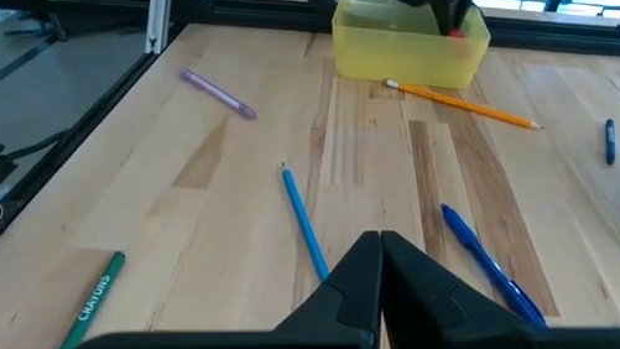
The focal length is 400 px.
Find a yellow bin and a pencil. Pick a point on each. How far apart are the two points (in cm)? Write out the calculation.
Yellow bin: at (391, 43), depth ≈ 46.3 cm
Pencil: at (484, 110), depth ≈ 45.3 cm
Offset in the image plane ≈ 13.1 cm
Depth offset = 46.3 − 45.3 = 1.0 cm
Total distance = √(offset in the image plane² + depth offset²) = √(13.1² + 1.0²) = 13.1 cm
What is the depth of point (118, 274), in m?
0.27
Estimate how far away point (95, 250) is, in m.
0.28
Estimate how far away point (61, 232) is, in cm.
29.5
